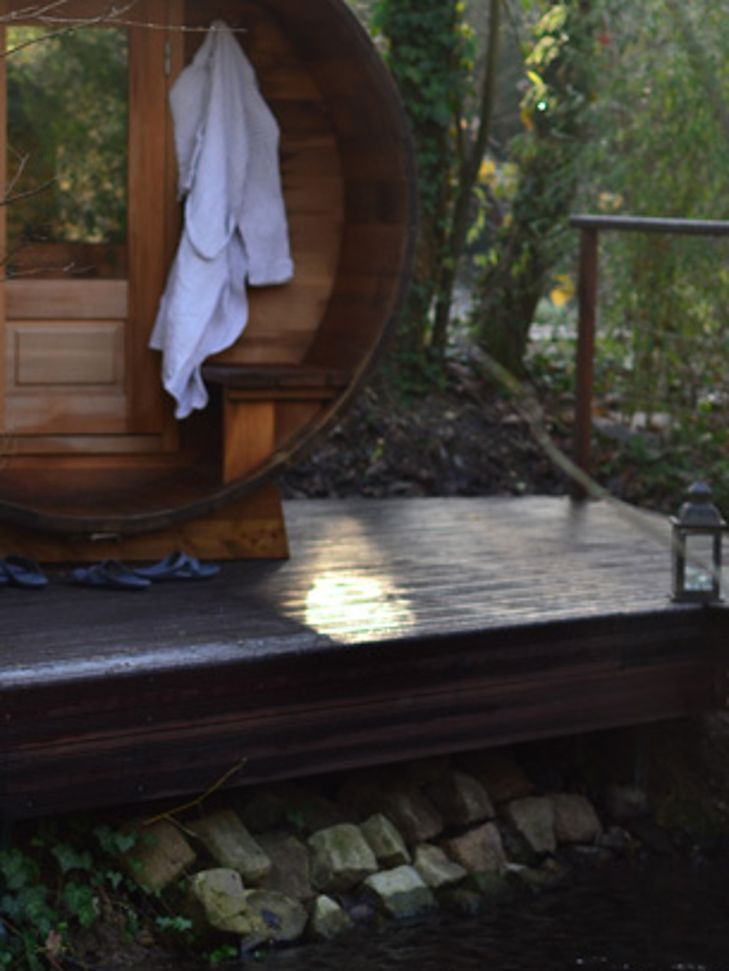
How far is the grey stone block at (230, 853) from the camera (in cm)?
574.2
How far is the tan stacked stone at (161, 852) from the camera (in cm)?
556.6
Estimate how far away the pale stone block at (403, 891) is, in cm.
598.4
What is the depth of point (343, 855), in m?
5.988
